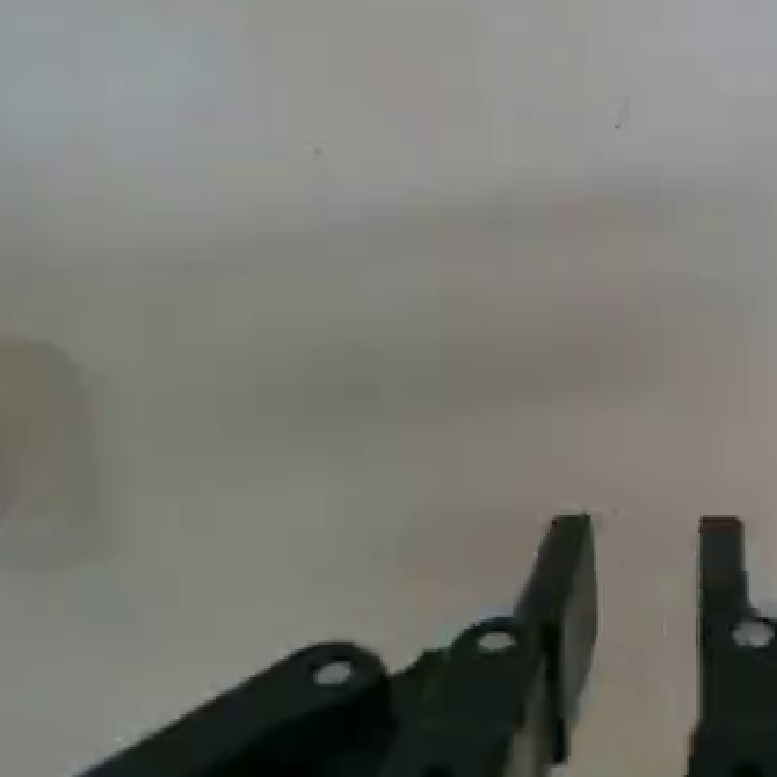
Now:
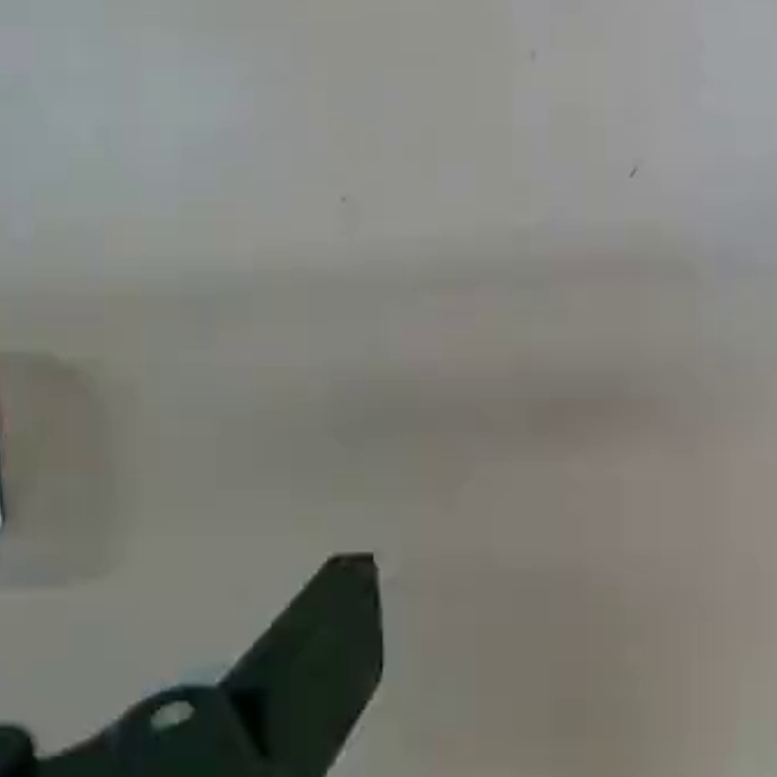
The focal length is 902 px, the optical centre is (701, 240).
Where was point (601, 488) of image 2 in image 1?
[605, 449]
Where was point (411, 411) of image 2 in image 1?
[404, 380]
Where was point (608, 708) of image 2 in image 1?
[625, 670]
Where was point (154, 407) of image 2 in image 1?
[139, 388]
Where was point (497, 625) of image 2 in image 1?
[507, 592]
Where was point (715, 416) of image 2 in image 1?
[719, 370]
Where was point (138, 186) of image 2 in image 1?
[101, 160]
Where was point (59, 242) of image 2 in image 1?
[24, 222]
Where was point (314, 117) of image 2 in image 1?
[279, 77]
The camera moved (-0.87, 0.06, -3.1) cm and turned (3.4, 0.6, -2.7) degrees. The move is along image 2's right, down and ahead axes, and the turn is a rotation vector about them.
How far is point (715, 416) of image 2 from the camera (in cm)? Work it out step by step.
In image 1: (719, 370)
Lens distortion: small
Corrected for the turn = (719, 370) rotated by (-3.4, -0.6, 2.7) degrees = (702, 426)
Shift in x = 702 − 715 = -13 px
Pixels from centre = 702 − 701 = 1 px
Depth = (focal length × move right − pixels from centre × move ahead) ÷ shift = (902 × (-0.87) − 1 × (-3.1)) ÷ (-13) = (-784.74 − (-3.1)) ÷ (-13) = -781.64 ÷ (-13) = 60.1 cm
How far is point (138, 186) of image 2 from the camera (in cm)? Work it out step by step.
In image 1: (101, 160)
Lens distortion: small
Corrected for the turn = (101, 160) rotated by (-3.4, -0.6, 2.7) degrees = (93, 185)
Shift in x = 93 − 138 = -45 px
Pixels from centre = 93 − 701 = -608 px
Depth = (focal length × move right − pixels from centre × move ahead) ÷ shift = (902 × (-0.87) − (-608) × (-3.1)) ÷ (-45) = (-784.74 − 1884.8) ÷ (-45) = -2669.54 ÷ (-45) = 59.3 cm
